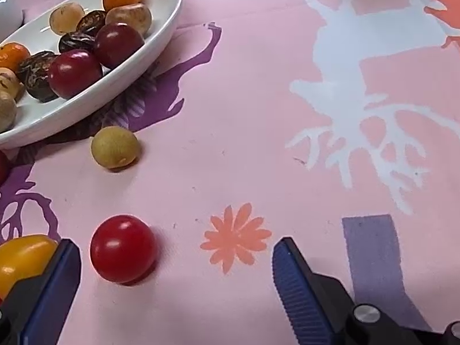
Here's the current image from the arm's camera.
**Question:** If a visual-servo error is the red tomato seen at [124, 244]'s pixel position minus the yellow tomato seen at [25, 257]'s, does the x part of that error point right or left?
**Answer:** right

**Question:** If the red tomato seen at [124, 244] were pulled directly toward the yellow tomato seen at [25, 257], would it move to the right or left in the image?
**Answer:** left

